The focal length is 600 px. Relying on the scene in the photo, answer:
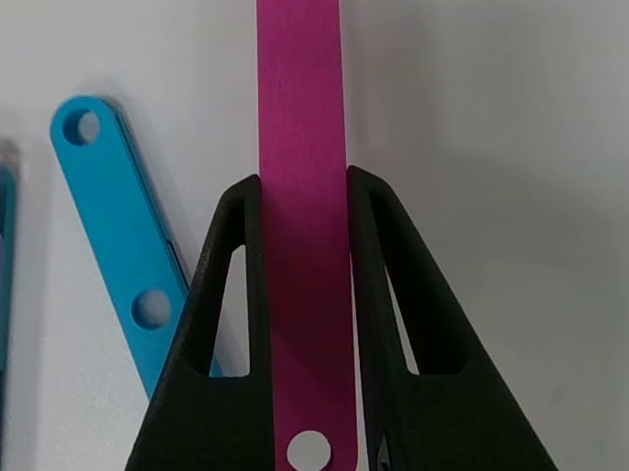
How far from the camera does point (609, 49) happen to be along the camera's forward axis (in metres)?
0.149

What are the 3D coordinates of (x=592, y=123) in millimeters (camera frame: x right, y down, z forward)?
(66, -27, 147)

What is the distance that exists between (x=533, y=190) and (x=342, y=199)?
5.1cm

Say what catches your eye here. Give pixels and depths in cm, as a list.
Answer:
- pink strip [301,185]: 12.4 cm

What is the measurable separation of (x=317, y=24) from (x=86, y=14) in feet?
0.237

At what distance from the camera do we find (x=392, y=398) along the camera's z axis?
8.3cm

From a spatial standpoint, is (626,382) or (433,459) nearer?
(433,459)

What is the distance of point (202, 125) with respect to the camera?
154mm

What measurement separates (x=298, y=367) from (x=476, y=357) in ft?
0.140

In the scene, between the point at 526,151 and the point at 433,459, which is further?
the point at 526,151

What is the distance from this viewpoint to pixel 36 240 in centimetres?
15.4

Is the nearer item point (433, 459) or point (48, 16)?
point (433, 459)

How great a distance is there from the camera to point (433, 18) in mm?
152

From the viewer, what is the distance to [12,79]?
159 millimetres

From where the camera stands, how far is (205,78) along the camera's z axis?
0.155 m

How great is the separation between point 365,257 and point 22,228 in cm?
10.1

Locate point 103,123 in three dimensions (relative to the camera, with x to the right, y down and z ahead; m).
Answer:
(-0.055, -0.029, 0.148)

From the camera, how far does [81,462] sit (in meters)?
0.148
